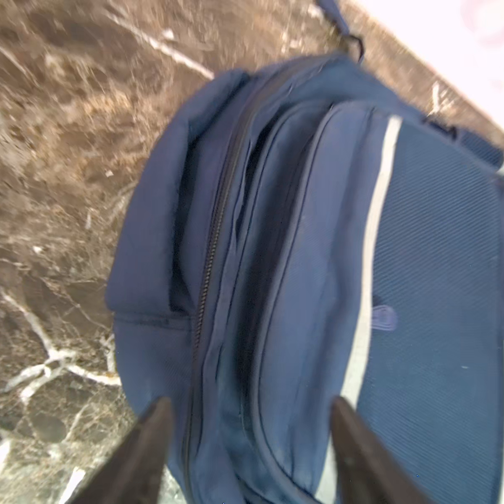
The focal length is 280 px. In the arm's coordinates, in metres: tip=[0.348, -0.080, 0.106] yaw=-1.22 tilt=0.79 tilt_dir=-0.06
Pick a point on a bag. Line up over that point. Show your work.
Bag: pixel (347, 254)
Spot straight below the gripper: (222, 396)
Error right in the image ≈ 0.065 m
Error up in the image ≈ 0.061 m
Image right, in the arm's axes = (cos(yaw), sin(yaw)) = (cos(-1.22), sin(-1.22)) = (0.344, -0.939)
Image up, in the arm's axes = (-sin(yaw), cos(yaw)) = (0.939, 0.344)
Move = error right × image right + error up × image up = 0.065 × (0.344, -0.939) + 0.061 × (0.939, 0.344) = (0.080, -0.040) m
Target = tip + move = (0.348, -0.080) + (0.080, -0.040) = (0.428, -0.120) m
Length of the move = √(0.080² + (-0.040)²) = 0.089 m
Lined up to begin with (within 0.02 m)? 0.089 ≥ 0.02, so no
